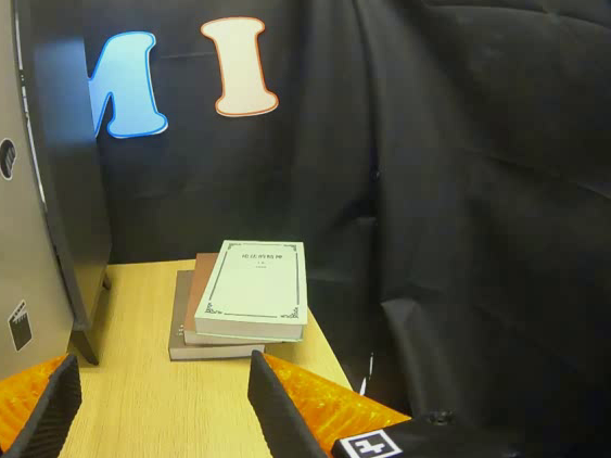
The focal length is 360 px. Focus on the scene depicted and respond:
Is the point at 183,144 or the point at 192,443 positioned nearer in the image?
the point at 192,443

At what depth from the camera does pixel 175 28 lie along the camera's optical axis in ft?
2.126

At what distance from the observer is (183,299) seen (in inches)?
24.16

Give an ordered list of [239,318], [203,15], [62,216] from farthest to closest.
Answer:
1. [203,15]
2. [239,318]
3. [62,216]

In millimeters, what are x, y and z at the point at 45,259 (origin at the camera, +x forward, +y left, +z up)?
(295, 277, -43)

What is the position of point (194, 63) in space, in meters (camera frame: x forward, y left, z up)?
(0.688, 0.223, 0.436)

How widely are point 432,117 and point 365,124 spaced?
0.561 feet

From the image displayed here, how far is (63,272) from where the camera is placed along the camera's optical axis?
0.347 meters

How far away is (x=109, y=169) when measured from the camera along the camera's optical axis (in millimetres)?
686

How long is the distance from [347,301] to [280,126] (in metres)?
0.534

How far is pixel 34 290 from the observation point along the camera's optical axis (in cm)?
26.3

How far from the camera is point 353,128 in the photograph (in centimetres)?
80.3

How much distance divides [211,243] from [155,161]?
0.266m

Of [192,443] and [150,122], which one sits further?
[150,122]

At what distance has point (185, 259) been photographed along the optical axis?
81.3 centimetres

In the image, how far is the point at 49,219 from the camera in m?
0.304

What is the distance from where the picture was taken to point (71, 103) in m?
0.381

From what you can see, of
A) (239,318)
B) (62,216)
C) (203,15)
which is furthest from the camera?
(203,15)

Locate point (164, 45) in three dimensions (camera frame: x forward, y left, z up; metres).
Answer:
(0.652, 0.285, 0.491)

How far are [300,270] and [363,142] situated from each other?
423 millimetres

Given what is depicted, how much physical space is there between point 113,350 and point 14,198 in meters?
0.362

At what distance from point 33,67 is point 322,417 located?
405 millimetres

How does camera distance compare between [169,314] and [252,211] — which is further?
[252,211]
